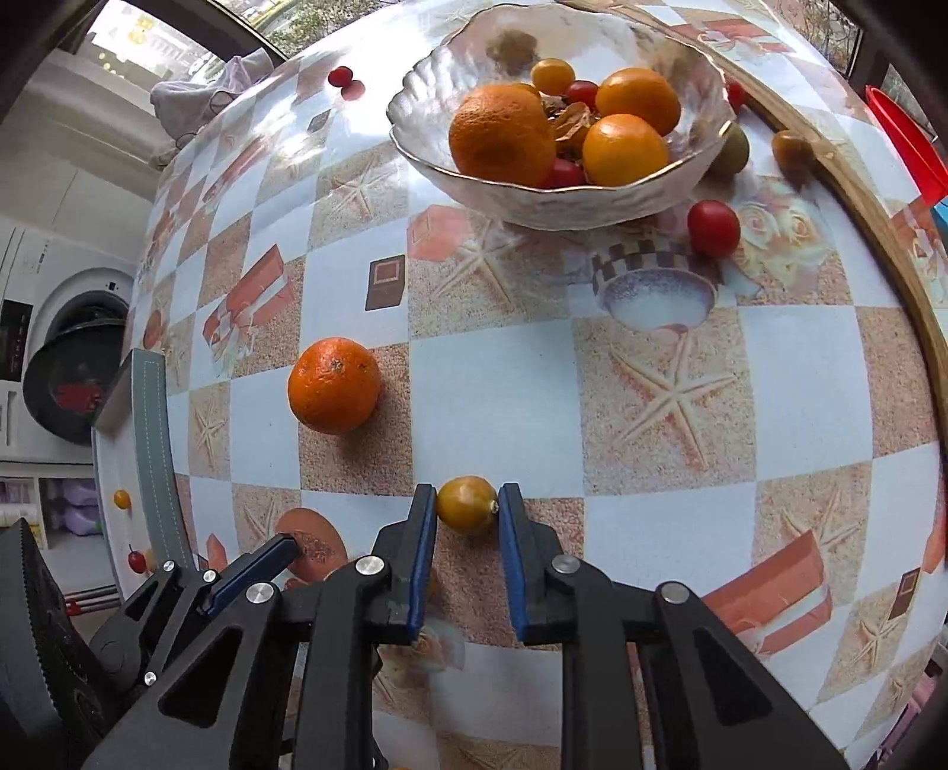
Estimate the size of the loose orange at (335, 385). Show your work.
True size ≈ 3.7 cm
Edge pixels: (317, 431), (353, 341)
Apparent size = √((353 - 317)² + (431 - 341)²) = 97 px
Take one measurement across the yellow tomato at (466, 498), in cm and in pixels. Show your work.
True size ≈ 2.0 cm
Edge pixels: (466, 475), (466, 533)
Apparent size = 533 - 475 = 58 px
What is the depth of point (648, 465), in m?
0.11
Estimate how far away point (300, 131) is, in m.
0.20
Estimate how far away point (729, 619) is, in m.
0.09
